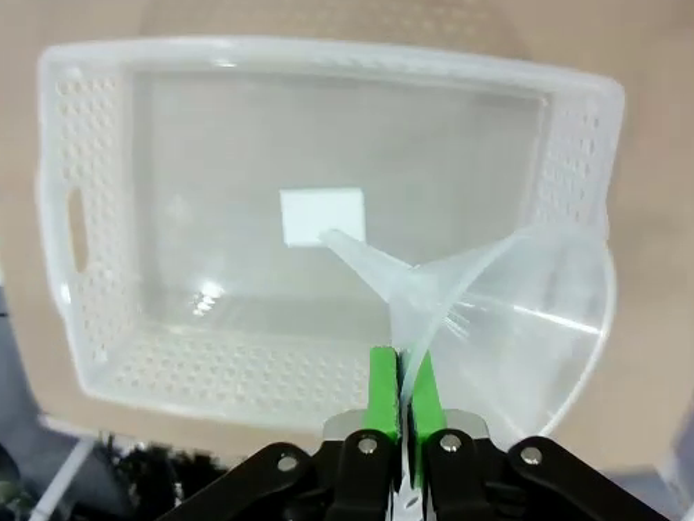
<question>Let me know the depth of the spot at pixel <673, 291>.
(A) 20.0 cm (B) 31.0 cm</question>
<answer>(B)</answer>
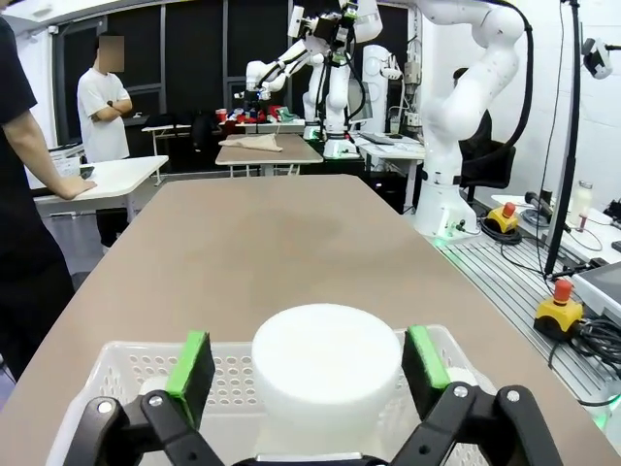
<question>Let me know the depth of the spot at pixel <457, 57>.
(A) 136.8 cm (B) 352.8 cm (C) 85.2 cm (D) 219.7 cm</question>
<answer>(B)</answer>
